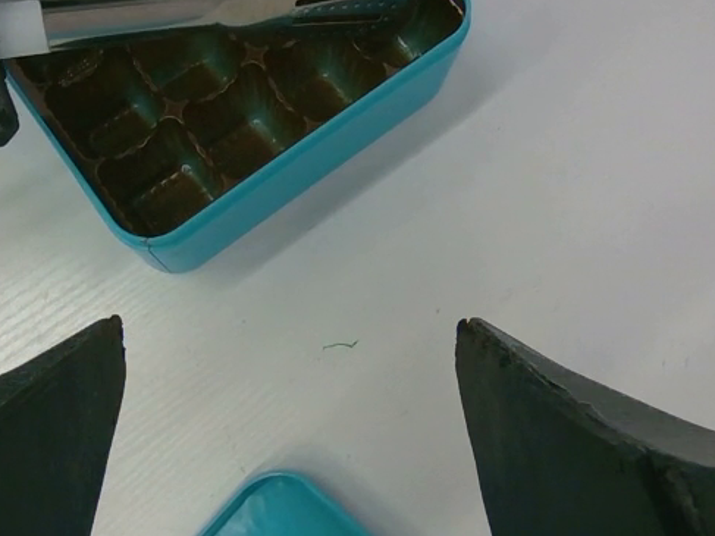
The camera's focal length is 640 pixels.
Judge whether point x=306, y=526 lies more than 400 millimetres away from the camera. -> no
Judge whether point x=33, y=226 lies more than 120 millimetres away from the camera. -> yes
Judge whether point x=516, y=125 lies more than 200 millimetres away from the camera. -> yes
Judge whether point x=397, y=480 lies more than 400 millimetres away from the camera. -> no
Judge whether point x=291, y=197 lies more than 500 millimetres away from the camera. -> no
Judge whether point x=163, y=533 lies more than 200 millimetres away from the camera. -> yes
